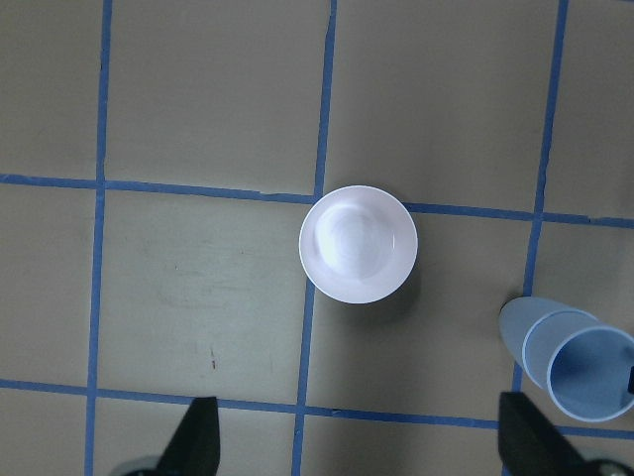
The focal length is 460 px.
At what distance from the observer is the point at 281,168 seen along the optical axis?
1.652 feet

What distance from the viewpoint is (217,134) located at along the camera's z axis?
502 mm

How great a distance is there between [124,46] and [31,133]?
0.142 m

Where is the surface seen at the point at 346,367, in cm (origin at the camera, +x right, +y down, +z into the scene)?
(3.0, 14.4, 51.9)

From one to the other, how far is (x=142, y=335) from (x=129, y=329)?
16 mm

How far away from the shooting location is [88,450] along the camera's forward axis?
0.534 meters

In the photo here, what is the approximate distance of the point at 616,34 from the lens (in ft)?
1.583

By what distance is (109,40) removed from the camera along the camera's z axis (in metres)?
0.497

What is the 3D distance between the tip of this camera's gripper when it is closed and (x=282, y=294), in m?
0.358

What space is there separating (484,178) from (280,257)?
239 millimetres

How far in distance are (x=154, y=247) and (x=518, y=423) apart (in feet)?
1.494

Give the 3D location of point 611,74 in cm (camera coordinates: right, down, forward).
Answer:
(31.0, -17.5, 48.6)

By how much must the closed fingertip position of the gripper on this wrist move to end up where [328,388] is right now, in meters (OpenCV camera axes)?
(-0.002, 0.111, 0.361)

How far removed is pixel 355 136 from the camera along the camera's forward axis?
49.9 centimetres

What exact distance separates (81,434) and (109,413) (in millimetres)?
43

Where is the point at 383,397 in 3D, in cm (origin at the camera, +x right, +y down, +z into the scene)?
(7.3, 17.8, 52.0)

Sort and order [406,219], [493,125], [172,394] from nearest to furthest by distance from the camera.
1. [406,219]
2. [493,125]
3. [172,394]

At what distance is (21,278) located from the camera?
0.520 meters

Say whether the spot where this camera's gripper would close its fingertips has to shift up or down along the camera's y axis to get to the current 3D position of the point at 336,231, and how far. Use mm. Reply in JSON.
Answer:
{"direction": "up", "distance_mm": 67}

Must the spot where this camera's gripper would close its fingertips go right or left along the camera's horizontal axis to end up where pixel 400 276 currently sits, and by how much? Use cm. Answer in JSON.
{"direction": "right", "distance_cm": 7.1}

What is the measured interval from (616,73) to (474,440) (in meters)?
0.430

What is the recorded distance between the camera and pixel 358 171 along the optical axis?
1.646 feet

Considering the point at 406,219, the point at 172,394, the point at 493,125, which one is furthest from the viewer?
the point at 172,394

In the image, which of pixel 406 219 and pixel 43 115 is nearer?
pixel 406 219

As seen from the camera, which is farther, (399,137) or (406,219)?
(399,137)

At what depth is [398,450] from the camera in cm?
52.5

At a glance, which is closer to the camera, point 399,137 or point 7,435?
point 399,137
